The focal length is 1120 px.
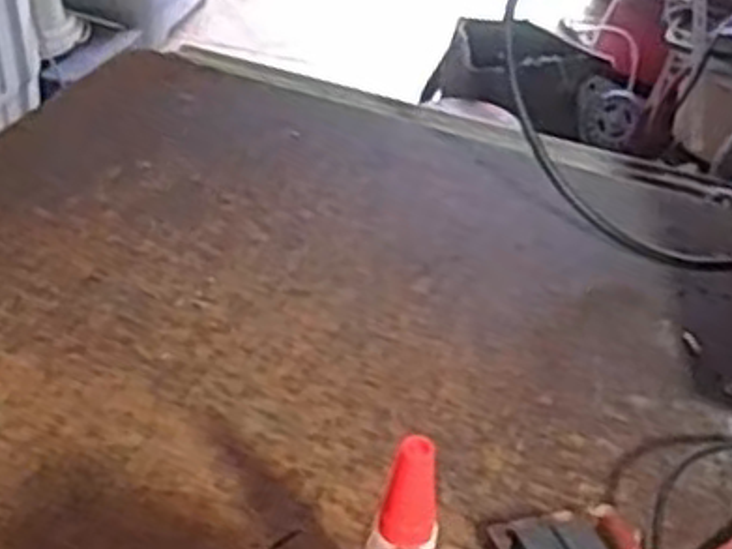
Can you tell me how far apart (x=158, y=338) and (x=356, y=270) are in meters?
0.114

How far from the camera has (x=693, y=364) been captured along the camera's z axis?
549 millimetres

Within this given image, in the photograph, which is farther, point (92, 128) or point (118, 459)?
point (92, 128)

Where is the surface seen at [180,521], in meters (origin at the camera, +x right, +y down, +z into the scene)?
(-0.074, 0.099, 0.447)

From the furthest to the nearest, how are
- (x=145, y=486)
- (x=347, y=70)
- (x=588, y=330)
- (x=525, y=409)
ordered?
(x=347, y=70) → (x=588, y=330) → (x=525, y=409) → (x=145, y=486)

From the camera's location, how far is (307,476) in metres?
0.473

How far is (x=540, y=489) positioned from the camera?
474 millimetres

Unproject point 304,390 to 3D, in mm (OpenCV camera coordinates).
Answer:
(-28, 53, 513)

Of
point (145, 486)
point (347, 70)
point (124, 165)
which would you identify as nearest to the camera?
point (145, 486)

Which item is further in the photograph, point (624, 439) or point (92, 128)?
point (92, 128)

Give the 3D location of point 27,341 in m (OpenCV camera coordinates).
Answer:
(-0.159, 0.032, 0.527)

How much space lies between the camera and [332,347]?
0.536 m

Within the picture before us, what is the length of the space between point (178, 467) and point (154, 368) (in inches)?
2.40

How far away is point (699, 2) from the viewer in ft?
6.606

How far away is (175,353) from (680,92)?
1.759 m

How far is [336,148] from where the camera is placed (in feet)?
2.254

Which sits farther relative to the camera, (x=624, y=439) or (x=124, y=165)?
(x=124, y=165)

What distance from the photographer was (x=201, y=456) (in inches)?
18.77

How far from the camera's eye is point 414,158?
2.234 ft

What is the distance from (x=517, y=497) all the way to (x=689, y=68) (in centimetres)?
176.8

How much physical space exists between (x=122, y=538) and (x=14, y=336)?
13.8cm

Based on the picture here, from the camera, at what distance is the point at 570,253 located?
2.017 ft

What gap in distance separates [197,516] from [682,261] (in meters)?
0.309
